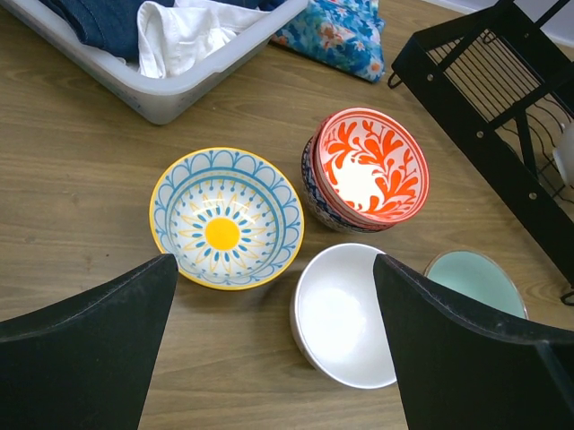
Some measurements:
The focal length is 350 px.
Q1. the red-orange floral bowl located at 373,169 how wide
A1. 11.4 cm

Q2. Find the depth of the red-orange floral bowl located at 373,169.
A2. 36.3 cm

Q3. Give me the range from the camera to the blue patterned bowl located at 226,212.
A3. 32.3 cm

